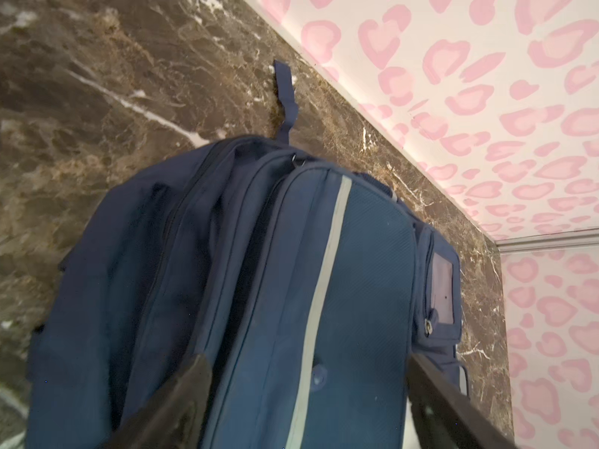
Operator: Estimate how far from the lens the bag near <364, 272> is. Answer in meters.
Robot: 0.20
Operator: Between the bag near <364, 272> and pixel <306, 251>, what's the distance, in meters?
Robot: 0.06
Operator: Distance of pixel <175, 313> relative to pixel <331, 101>, in meters?
Robot: 0.35
Operator: Depth estimate for pixel <460, 213>, please. Answer in meters.
Robot: 0.61
Operator: For this image, determine the depth of pixel <175, 313>. Answer in meters.
Robot: 0.15
Operator: Estimate how far from the lens pixel <166, 224> is. Answer in meters.
Robot: 0.17
